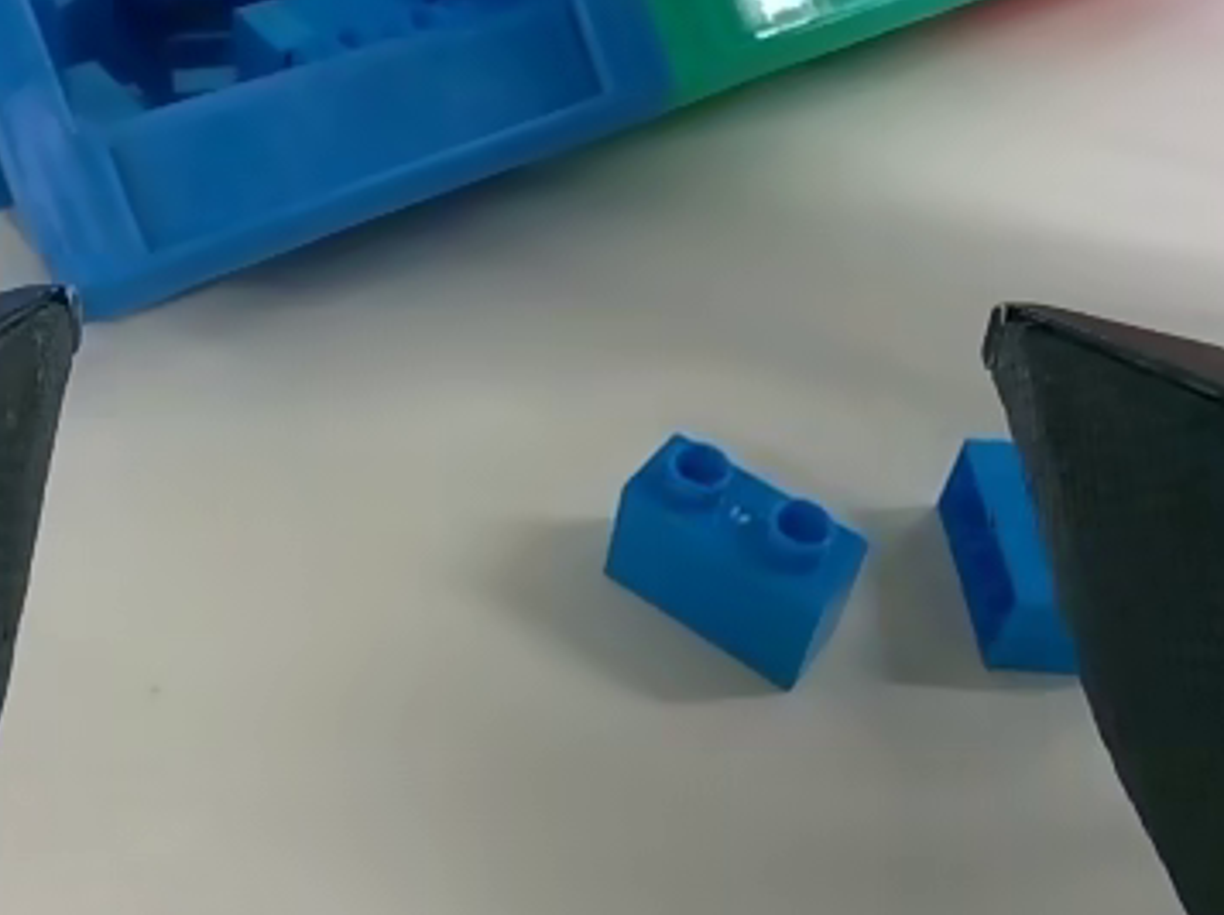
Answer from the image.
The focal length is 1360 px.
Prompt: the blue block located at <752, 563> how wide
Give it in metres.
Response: 0.022 metres

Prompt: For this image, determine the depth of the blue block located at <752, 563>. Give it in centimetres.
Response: 18.2 centimetres

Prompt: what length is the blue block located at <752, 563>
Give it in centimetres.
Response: 3.2 centimetres

